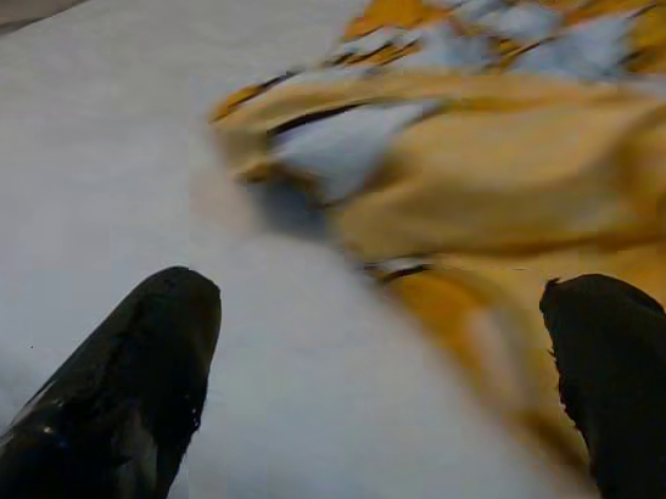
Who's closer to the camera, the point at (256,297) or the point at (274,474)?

point at (274,474)

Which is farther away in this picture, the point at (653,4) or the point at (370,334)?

point at (653,4)

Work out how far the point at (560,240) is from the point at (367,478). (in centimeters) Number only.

15.3

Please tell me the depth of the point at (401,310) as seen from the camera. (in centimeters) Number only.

28.0

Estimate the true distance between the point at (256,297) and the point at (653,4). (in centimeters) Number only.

49.1

